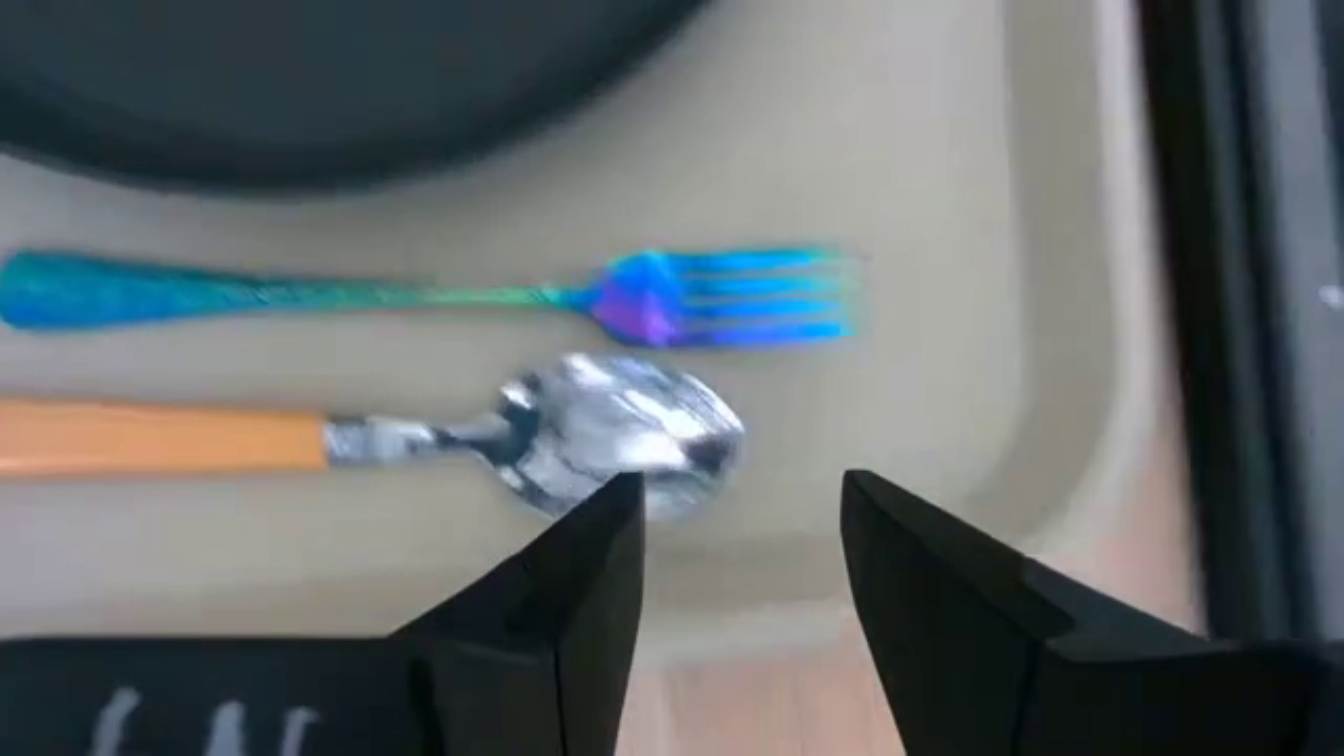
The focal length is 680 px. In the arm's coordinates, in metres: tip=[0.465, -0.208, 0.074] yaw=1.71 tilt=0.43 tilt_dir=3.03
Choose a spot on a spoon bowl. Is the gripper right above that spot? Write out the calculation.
Spoon bowl: at (620, 437)
Where the gripper would land: (688, 469)
Error right in the image ≈ -0.017 m
Error up in the image ≈ 0.008 m
Image right, in the arm's axes = (cos(yaw), sin(yaw)) = (cos(1.71), sin(1.71)) = (-0.139, 0.990)
Image up, in the arm's axes = (-sin(yaw), cos(yaw)) = (-0.990, -0.139)
Move = error right × image right + error up × image up = -0.017 × (-0.139, 0.990) + 0.008 × (-0.990, -0.139) = (-0.006, -0.018) m
Target = tip + move = (0.465, -0.208) + (-0.006, -0.018) = (0.459, -0.226) m
Distance to move = √((-0.006)² + (-0.018)²) = 0.019 m
Lined up (within 0.02 m)? 0.019 < 0.02, so yes
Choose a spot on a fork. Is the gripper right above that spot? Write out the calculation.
Fork: at (423, 299)
Where the gripper would land: (688, 469)
Error right in the image ≈ -0.067 m
Error up in the image ≈ 0.043 m
Image right, in the arm's axes = (cos(yaw), sin(yaw)) = (cos(1.71), sin(1.71)) = (-0.139, 0.990)
Image up, in the arm's axes = (-sin(yaw), cos(yaw)) = (-0.990, -0.139)
Move = error right × image right + error up × image up = -0.067 × (-0.139, 0.990) + 0.043 × (-0.990, -0.139) = (-0.033, -0.072) m
Target = tip + move = (0.465, -0.208) + (-0.033, -0.072) = (0.432, -0.280) m
Distance to move = √((-0.033)² + (-0.072)²) = 0.079 m
Lined up (within 0.02 m)? 0.079 ≥ 0.02, so no
